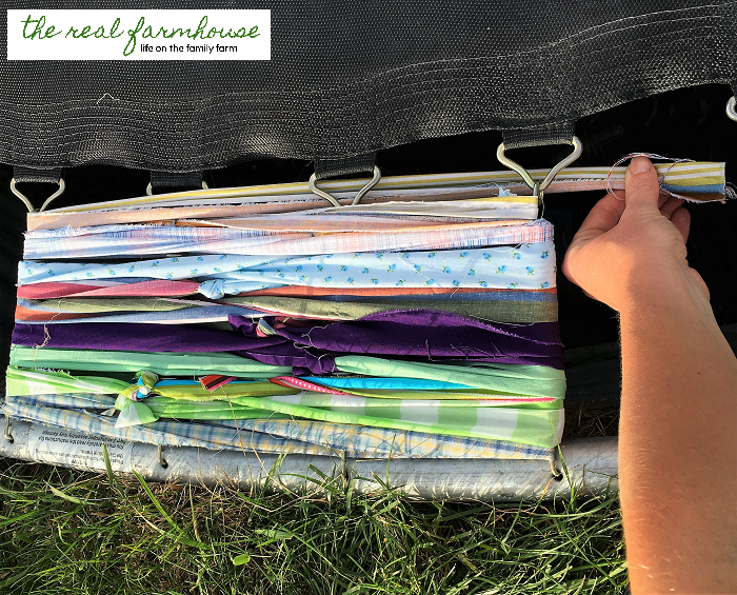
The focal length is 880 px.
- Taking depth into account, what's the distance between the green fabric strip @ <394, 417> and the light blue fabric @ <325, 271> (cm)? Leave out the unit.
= 12.4
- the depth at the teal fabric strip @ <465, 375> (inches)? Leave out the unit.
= 25.7
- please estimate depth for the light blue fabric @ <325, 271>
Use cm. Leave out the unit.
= 67.5
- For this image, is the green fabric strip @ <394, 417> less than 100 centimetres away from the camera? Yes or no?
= yes
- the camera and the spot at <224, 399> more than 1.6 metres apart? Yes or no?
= no
